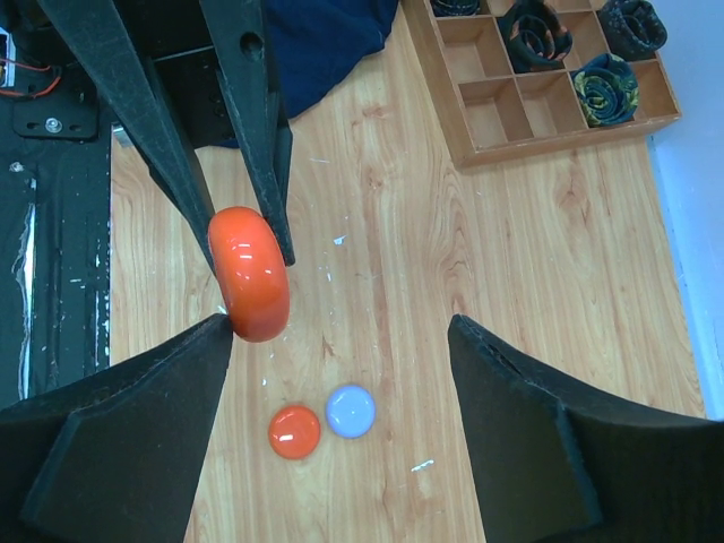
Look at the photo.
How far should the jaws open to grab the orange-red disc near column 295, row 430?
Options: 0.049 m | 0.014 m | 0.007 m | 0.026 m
0.049 m
